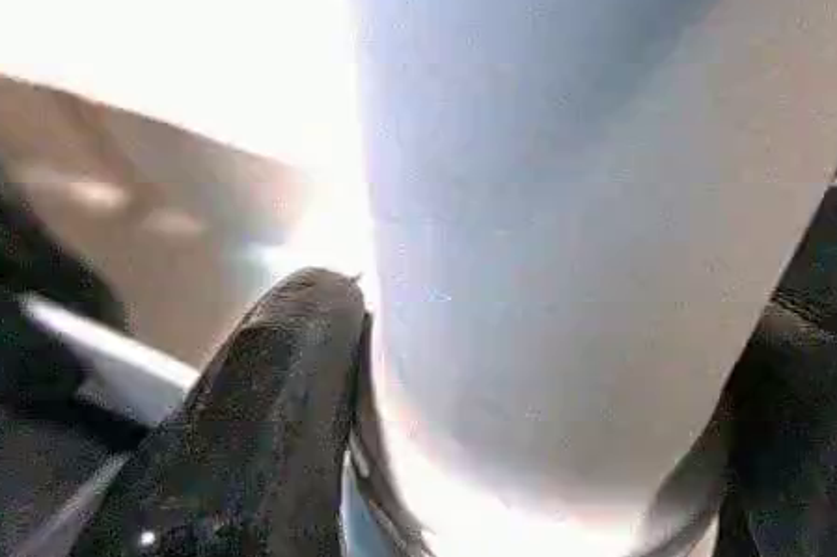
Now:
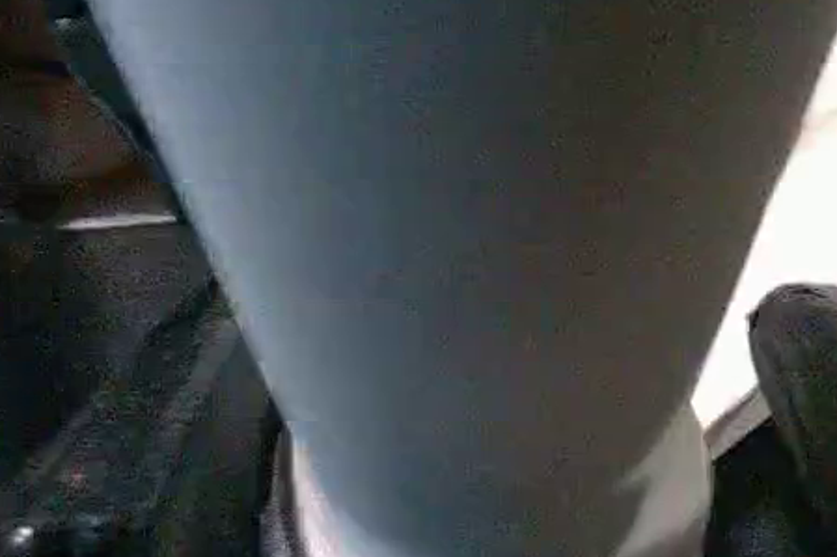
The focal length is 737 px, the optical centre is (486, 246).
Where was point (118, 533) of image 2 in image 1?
on the gripper
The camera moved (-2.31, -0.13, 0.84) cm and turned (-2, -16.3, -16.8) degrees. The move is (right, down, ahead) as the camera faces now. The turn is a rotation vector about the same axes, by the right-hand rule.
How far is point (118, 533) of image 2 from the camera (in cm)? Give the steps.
Same point in image 1: it moves with the camera, so can't triangulate
Depth by eye ≈ 5.5 cm
